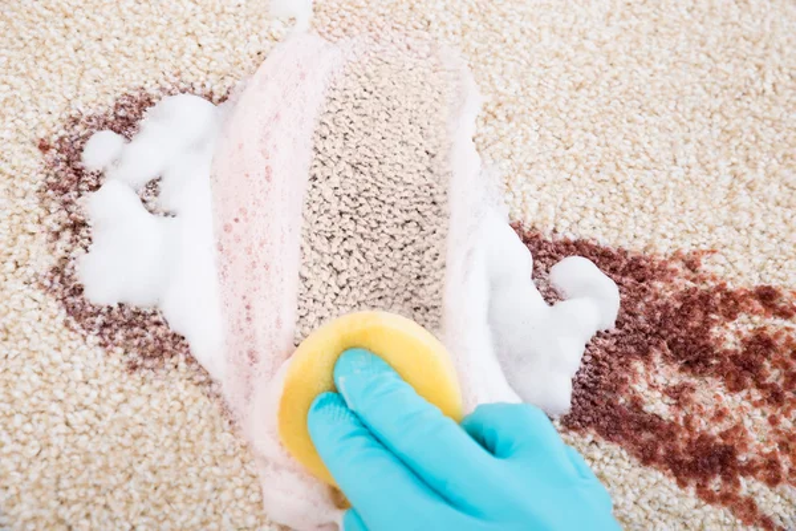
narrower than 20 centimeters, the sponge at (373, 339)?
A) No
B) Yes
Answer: B
